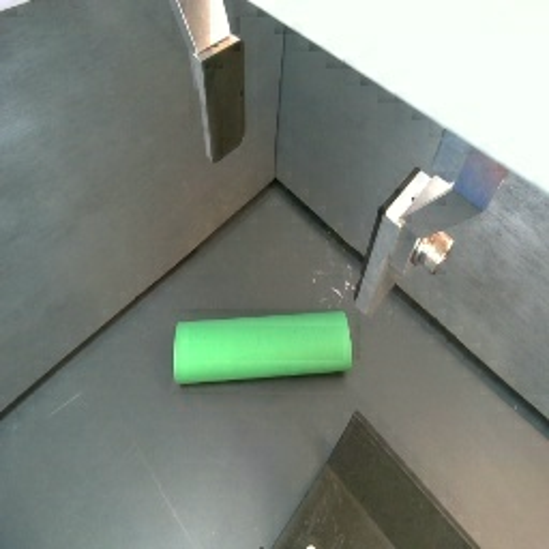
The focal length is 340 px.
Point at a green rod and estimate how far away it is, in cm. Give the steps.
Pixel: (262, 348)
Edges: (174, 354), (349, 341)
Apparent size = √((349 - 174)² + (354 - 341)²) = 175 px
Physical size ≈ 14.8 cm
Depth = focal length · physical size / apparent size = 340 · 14.8 / 175 = 28.8 cm
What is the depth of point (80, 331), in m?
0.31
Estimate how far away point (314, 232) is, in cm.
38.3
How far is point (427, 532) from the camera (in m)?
0.22
